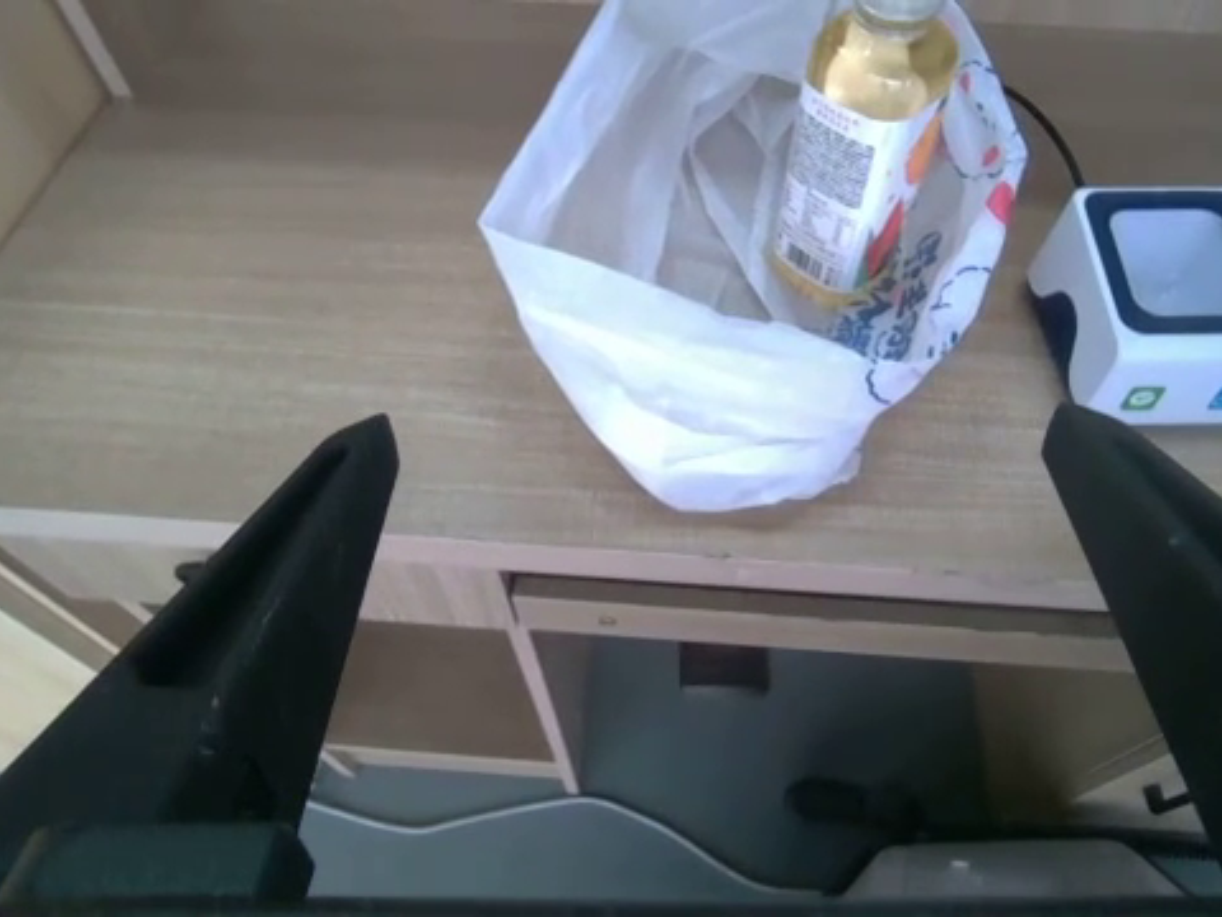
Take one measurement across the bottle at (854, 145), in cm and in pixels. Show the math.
Real span ≈ 7.0 cm
Opposite edges: (795, 131), (930, 165)
Span in the image = √((930 − 795)² + (165 − 131)²) = 139 px
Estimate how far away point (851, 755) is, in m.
1.034
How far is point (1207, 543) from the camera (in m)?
0.099
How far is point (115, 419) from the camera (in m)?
0.429
